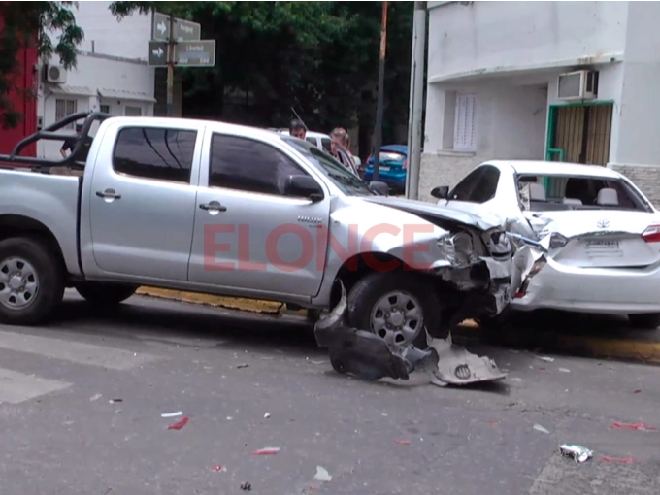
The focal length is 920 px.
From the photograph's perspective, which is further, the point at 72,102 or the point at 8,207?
the point at 72,102

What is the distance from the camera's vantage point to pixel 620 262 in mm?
7784

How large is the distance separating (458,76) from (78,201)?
31.9 feet

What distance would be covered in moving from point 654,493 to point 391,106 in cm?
3117

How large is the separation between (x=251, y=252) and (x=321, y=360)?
3.36ft

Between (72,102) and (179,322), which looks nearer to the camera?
(179,322)

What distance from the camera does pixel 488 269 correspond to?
7070 mm

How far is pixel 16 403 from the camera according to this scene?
5797 millimetres

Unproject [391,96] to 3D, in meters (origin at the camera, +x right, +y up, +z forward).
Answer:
(2.35, 5.75, 35.09)

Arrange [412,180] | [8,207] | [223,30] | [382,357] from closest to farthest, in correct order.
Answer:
[382,357] < [8,207] < [412,180] < [223,30]

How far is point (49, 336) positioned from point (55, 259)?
2.19 ft

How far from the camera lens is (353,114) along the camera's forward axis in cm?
3264

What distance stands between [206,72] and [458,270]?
867 inches

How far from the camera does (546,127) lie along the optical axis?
1423 cm

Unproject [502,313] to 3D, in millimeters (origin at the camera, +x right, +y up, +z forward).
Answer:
(1532, -583, 8207)

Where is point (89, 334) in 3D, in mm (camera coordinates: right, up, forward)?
(-2062, -746, 7878)

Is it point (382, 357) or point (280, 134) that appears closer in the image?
point (382, 357)

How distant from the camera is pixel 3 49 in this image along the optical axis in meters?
14.3

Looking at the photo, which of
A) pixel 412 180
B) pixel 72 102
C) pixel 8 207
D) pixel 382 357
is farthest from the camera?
pixel 72 102

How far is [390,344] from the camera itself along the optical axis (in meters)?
6.98

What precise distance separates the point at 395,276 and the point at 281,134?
171 centimetres

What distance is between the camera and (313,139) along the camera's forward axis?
2189 centimetres

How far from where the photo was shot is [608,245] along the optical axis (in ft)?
25.5
